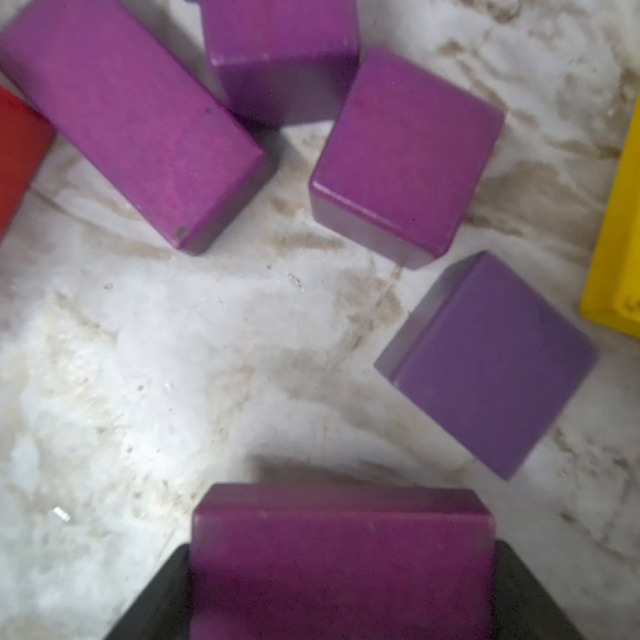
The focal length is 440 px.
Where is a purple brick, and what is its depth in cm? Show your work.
Position in the image: (332, 575)
Edge pixels: (191, 573), (492, 579)
Size in the image = √((492 − 191)² + (579 − 573)²) = 301 px
Actual size ≈ 5.8 cm
Depth = focal length × actual size ÷ size in the image = 440 × 5.8 ÷ 301 = 8.5 cm
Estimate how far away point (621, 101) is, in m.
0.113
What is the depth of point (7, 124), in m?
0.094
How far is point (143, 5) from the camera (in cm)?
10.9
